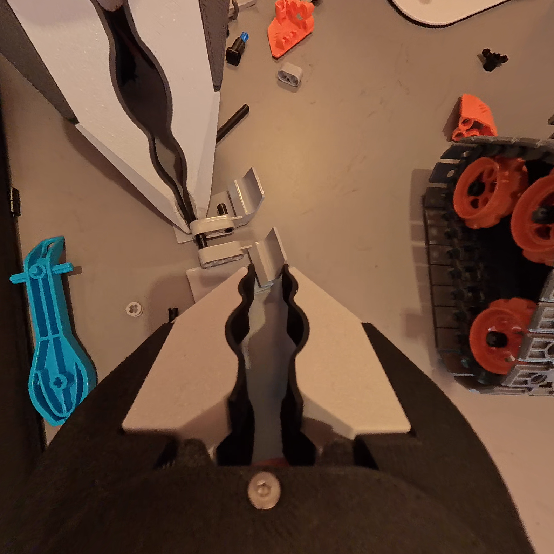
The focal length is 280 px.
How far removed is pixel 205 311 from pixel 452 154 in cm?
15.9

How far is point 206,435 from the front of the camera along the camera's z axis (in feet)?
0.210

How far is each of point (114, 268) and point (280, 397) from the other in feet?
0.370

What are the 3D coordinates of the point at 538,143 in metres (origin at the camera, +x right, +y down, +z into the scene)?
(0.096, -0.048, 0.112)

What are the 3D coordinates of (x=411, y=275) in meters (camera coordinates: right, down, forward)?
(0.077, 0.001, 0.167)

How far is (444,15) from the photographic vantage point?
0.227 metres

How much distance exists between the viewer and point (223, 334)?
0.087 meters

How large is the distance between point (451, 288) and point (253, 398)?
0.412ft

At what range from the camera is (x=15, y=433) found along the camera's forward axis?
114 millimetres

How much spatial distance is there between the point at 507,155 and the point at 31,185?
0.250m

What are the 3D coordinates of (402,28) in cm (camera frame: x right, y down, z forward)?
(9.1, -18.0, 22.5)

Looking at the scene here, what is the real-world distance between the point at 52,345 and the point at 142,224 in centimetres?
7.6

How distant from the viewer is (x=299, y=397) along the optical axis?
0.226 feet

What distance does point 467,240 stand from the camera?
168mm

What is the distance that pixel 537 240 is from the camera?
0.124 meters

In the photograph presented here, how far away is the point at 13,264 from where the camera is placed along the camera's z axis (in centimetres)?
14.2

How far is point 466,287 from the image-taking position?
0.160 metres
